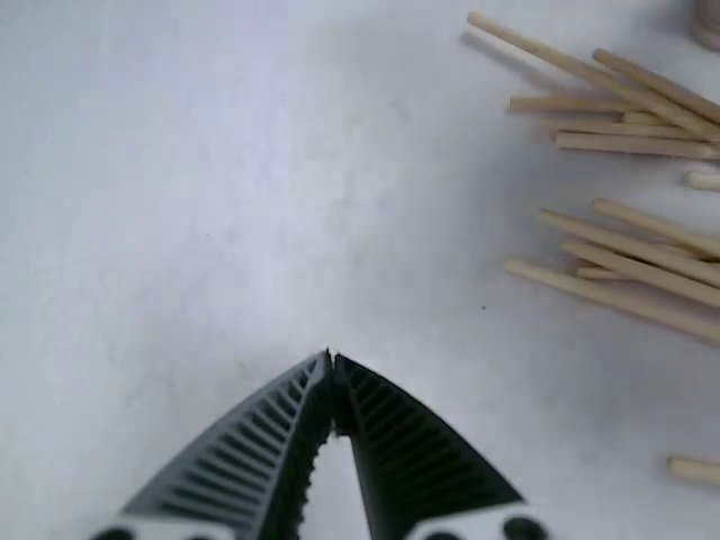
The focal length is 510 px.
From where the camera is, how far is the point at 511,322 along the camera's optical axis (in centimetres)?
16.7

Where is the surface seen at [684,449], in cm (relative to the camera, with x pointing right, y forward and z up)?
(9.6, 14.6, -5.3)

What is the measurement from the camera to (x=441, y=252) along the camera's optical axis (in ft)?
0.586

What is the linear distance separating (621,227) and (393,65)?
105 mm

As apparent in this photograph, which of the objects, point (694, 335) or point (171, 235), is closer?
point (694, 335)

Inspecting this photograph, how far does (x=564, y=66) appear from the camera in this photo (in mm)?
186

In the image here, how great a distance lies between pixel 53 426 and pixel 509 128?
7.99 inches

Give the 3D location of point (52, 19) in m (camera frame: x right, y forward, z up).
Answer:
(-0.152, 0.262, 0.125)

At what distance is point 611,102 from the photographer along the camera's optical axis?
0.179 m

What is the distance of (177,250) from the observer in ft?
0.670

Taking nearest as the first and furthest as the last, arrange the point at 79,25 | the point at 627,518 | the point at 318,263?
the point at 627,518 < the point at 318,263 < the point at 79,25

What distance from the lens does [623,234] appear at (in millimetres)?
166

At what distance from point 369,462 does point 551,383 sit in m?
0.087

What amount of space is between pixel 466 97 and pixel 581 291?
83 mm

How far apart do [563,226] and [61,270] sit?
7.75 inches

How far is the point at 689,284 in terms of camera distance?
157mm

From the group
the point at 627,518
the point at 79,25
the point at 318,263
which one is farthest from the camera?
the point at 79,25

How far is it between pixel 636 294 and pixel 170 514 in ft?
0.477

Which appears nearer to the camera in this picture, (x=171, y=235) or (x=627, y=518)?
(x=627, y=518)

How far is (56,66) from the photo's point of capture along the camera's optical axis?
251mm

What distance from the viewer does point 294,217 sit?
0.196 metres

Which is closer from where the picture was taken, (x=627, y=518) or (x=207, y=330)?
(x=627, y=518)

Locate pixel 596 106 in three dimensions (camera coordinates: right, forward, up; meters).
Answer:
(0.087, 0.180, 0.055)
